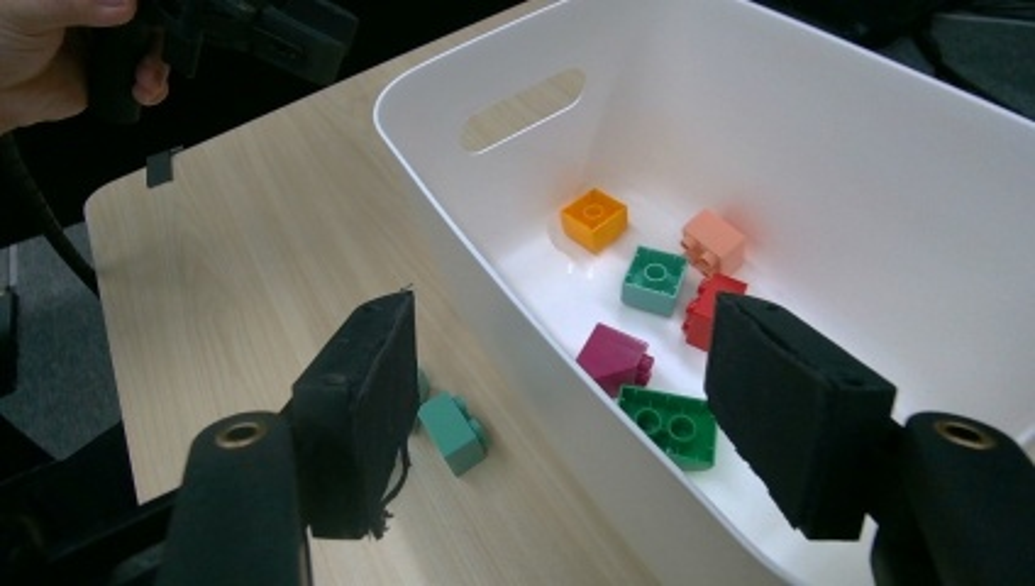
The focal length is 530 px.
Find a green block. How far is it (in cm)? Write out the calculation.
Position in the image: (674, 418)
Endpoints: (646, 388), (715, 457)
Size in pixels = √((715 − 646)² + (457 − 388)²) = 98 px
Real size ≈ 4.4 cm
Depth = focal length × real size / size in pixels = 530 × 4.4 / 98 = 23.8 cm
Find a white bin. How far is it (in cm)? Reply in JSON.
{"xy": [738, 115], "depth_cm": 28.1}
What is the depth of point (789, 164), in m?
0.271
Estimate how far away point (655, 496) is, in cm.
15.5
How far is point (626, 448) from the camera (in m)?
0.150
